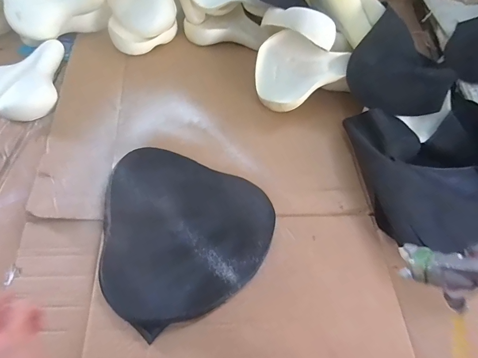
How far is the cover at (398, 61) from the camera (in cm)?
72.2
